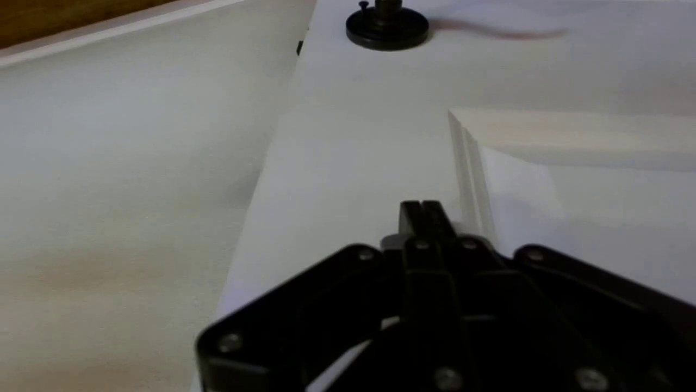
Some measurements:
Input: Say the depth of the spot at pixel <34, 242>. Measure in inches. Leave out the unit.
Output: 23.1
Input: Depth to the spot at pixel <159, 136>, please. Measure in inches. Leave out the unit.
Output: 28.2
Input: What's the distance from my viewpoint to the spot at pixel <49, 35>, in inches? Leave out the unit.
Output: 56.5
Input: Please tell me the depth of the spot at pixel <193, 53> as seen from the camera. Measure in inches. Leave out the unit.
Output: 38.3
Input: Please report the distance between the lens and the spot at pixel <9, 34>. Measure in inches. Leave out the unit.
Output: 56.9
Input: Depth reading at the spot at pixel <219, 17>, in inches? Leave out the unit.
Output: 44.2
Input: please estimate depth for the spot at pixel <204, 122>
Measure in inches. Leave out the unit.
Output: 28.0
